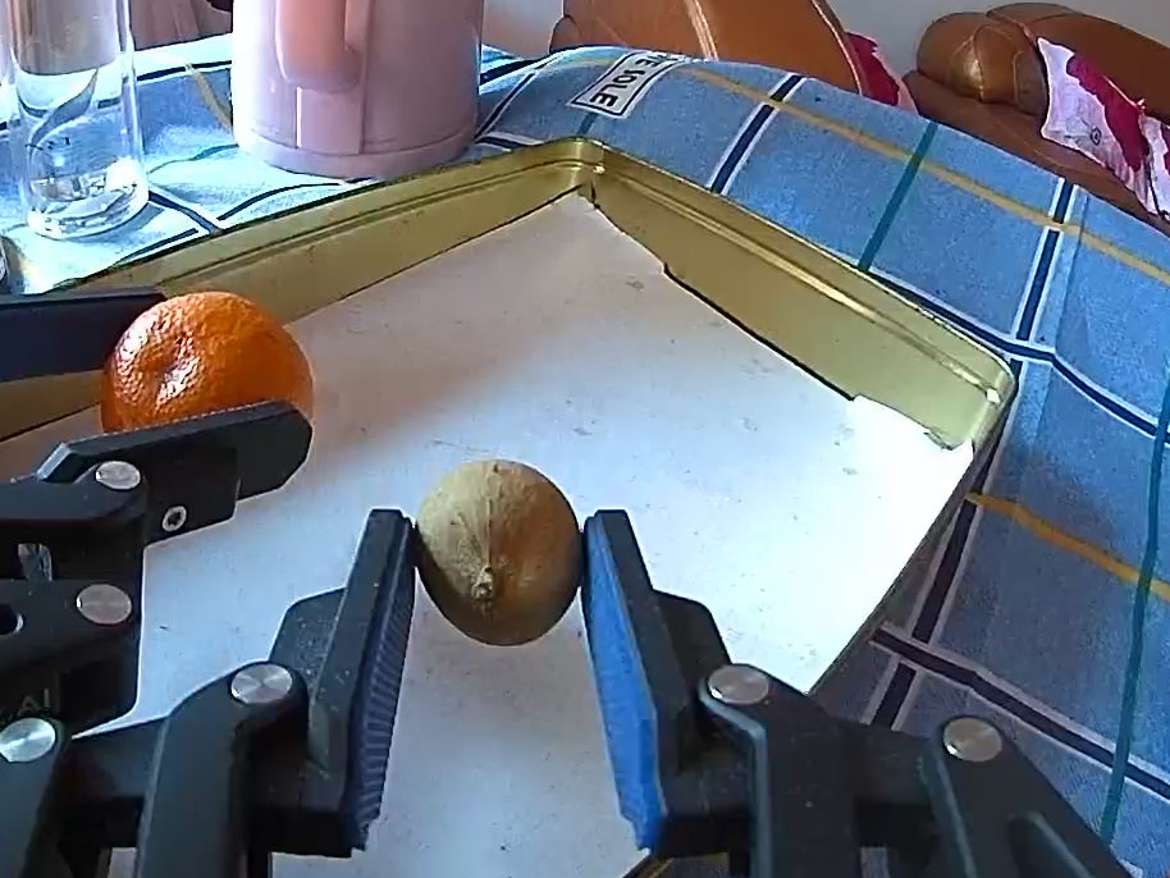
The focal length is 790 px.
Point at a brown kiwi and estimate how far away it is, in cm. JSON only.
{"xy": [498, 567], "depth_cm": 10.8}
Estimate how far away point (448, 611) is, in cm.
11.2
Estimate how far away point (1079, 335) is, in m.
0.263
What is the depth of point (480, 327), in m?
0.268
